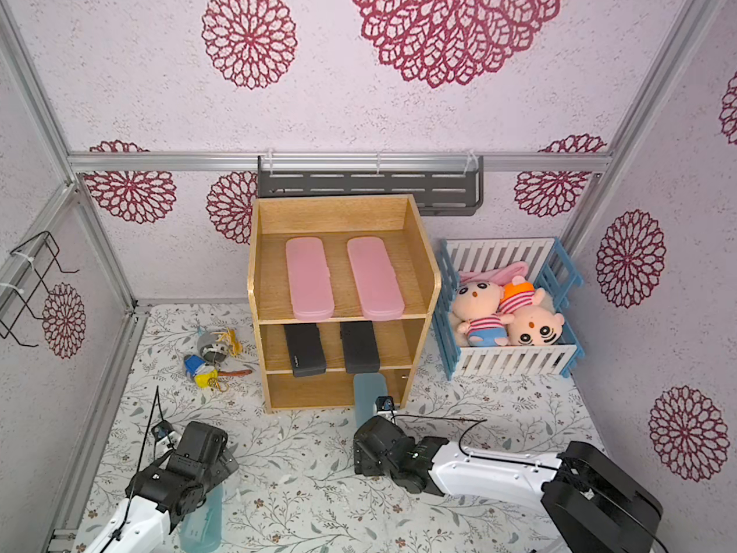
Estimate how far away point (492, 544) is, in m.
0.83
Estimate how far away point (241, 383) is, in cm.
106.6
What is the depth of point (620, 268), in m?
0.97
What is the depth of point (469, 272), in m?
1.16
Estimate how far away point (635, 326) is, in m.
0.92
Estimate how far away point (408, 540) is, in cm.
83.2
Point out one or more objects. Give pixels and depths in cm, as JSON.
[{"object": "black pencil case", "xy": [362, 333], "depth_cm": 92.5}, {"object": "blue yellow keychain toy", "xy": [205, 375], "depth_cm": 103.2}, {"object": "blue white toy crate", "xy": [553, 269], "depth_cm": 115.4}, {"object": "pink plush pig toy", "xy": [476, 298], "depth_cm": 103.1}, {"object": "grey plush keychain toy", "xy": [212, 351], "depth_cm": 105.7}, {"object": "orange striped plush toy", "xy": [530, 320], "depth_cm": 101.5}]
